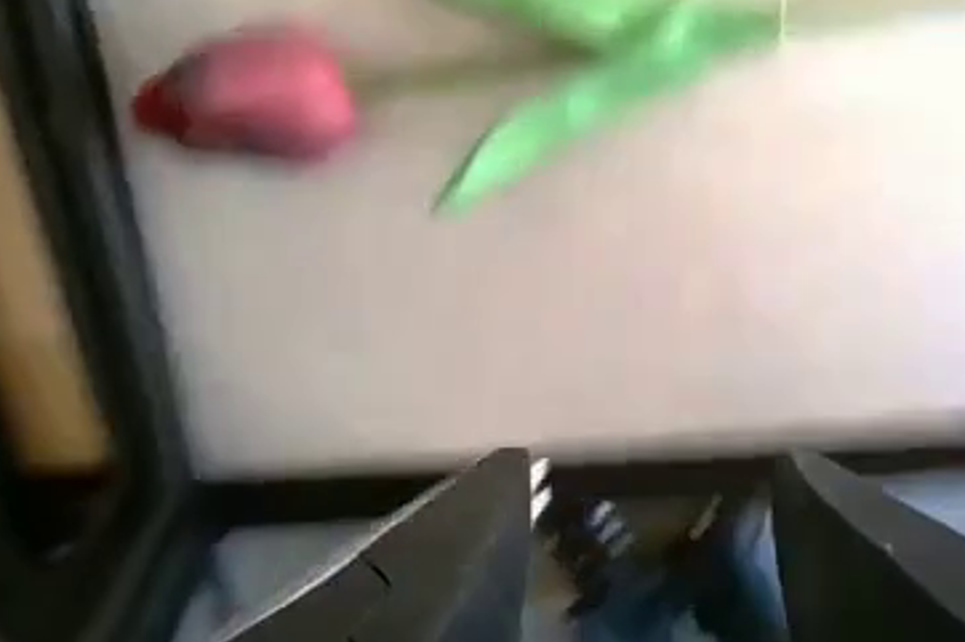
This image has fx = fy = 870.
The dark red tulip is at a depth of eight inches.
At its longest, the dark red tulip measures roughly two inches.
